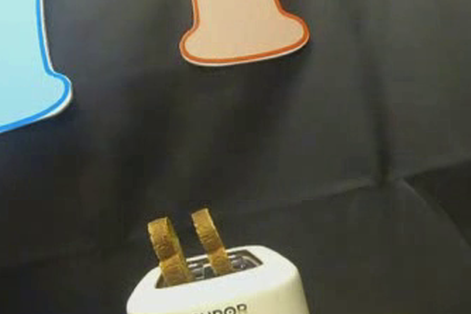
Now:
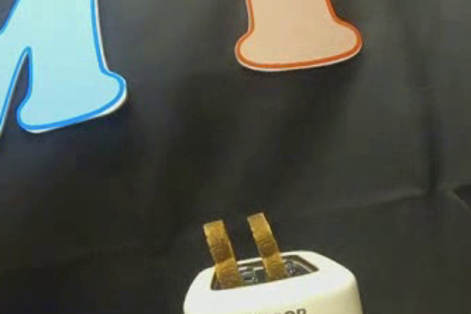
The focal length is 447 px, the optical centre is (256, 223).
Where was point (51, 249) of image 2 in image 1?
[4, 253]
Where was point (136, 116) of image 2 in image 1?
[82, 116]
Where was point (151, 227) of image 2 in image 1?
[103, 227]
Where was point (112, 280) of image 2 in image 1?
[65, 282]
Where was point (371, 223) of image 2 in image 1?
[323, 215]
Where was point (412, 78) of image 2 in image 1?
[360, 69]
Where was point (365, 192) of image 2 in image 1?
[315, 184]
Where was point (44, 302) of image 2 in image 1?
[0, 306]
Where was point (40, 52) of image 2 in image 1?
out of view
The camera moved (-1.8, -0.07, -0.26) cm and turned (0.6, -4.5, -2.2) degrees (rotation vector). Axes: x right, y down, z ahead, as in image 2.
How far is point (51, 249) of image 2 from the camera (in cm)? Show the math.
Match in image 1: (4, 253)
Lens distortion: too large to triangulate
Depth by eye ≈ 52.1 cm
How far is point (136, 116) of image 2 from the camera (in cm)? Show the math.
Match in image 1: (82, 116)
Lens distortion: too large to triangulate
Depth by eye ≈ 51.3 cm
